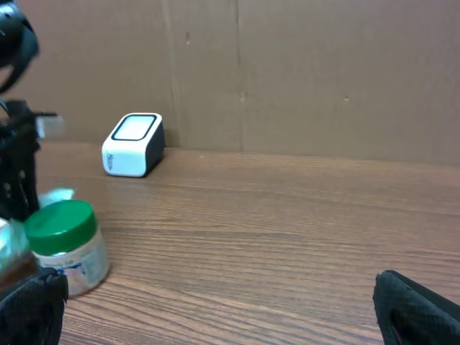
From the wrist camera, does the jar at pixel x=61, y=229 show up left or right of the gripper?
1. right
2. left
2

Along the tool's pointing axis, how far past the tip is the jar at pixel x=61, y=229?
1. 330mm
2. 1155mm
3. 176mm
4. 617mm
3

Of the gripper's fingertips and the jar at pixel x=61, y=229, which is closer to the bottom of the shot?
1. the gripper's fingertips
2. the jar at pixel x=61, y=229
1

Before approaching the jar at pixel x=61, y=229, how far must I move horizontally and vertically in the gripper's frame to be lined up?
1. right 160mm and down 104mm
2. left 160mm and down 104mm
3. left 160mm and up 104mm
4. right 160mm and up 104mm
2

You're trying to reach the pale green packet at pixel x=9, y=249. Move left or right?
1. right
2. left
2

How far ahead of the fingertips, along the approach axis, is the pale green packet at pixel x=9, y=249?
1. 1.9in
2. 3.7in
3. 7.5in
3

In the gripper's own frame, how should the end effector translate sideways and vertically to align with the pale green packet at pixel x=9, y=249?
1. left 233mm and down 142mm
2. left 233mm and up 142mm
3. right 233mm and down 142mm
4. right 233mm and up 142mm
1

